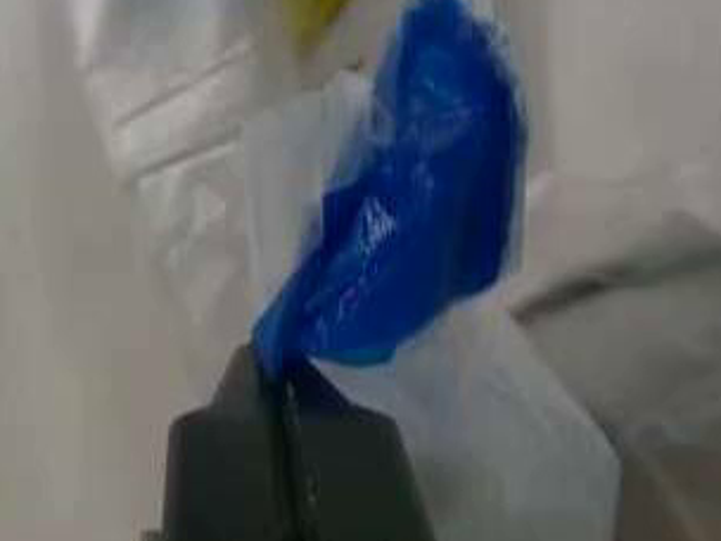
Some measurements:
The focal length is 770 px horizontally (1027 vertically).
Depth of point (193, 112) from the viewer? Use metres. 0.364 m
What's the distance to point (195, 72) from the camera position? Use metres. 0.362 m
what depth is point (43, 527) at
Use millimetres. 472 mm
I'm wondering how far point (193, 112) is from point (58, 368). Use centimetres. 17.3 cm
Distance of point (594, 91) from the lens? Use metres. 0.571 m
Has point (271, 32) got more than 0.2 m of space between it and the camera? yes
